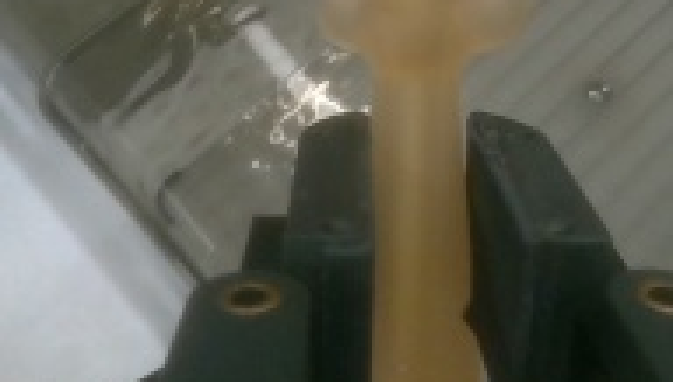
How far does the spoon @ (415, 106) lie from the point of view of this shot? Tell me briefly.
Close to 8.5 centimeters.
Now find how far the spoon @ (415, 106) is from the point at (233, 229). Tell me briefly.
16.0 centimeters or so.
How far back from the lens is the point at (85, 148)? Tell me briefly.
17.4 centimeters from the camera.
